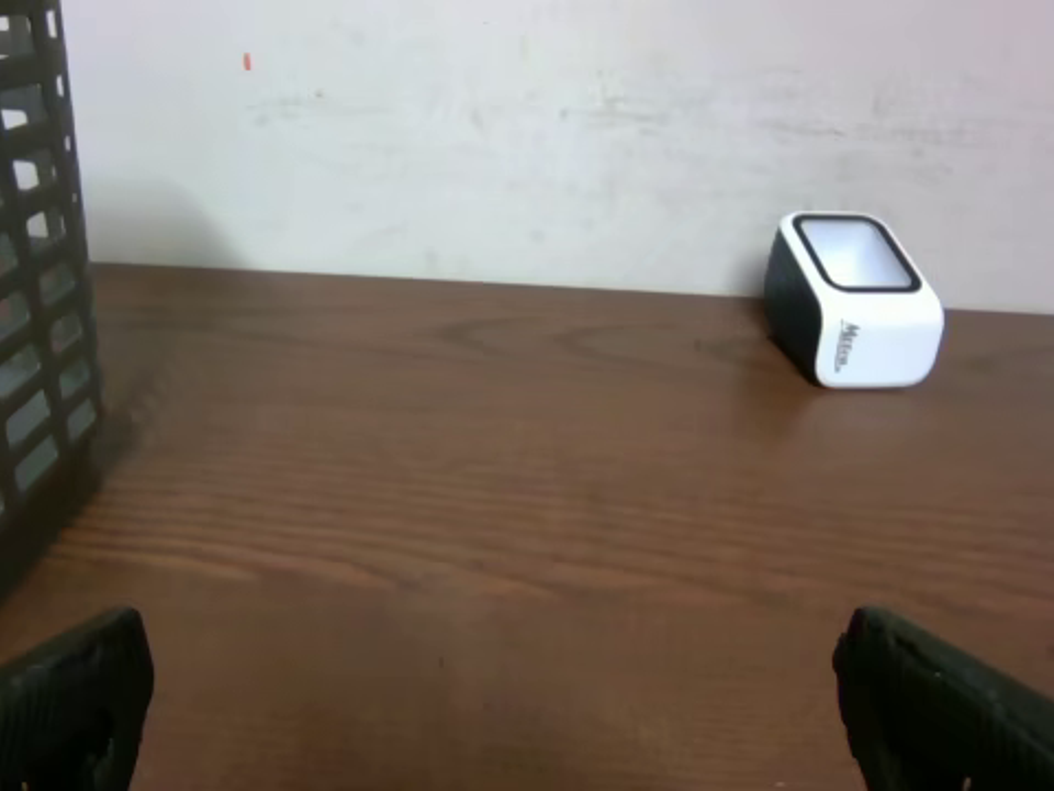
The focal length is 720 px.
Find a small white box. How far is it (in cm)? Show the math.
Pixel: (850, 297)
Endpoints: (765, 301), (938, 301)
Size in the image = 938 − 765 = 173 px
Actual size ≈ 11.4 cm
Depth = focal length × actual size / size in the image = 720 × 11.4 / 173 = 47.4 cm
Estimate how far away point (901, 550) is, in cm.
35.5
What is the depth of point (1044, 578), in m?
0.341
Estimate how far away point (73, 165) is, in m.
0.297
